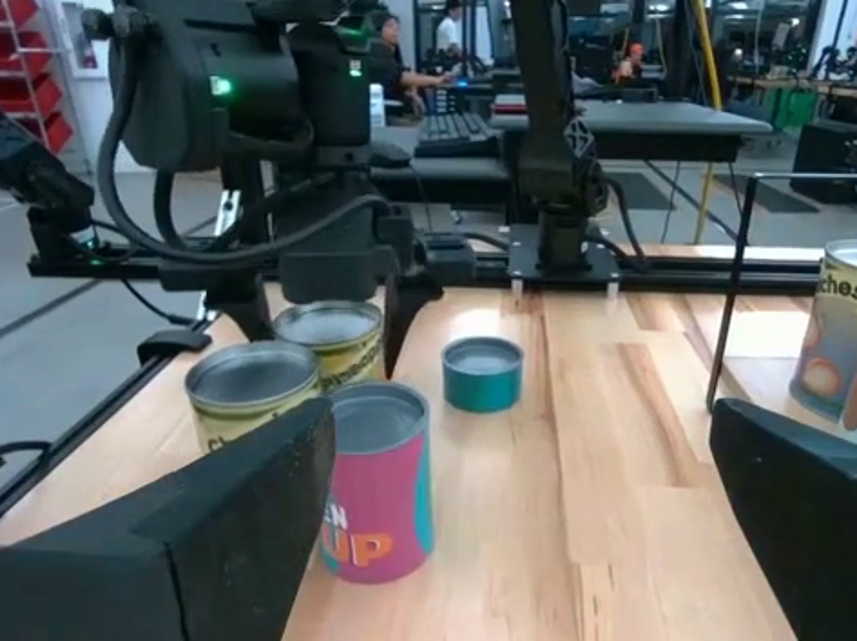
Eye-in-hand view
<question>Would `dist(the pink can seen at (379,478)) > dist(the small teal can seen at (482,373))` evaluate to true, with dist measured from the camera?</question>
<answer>no</answer>
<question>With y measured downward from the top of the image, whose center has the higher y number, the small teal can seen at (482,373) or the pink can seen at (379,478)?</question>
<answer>the pink can</answer>
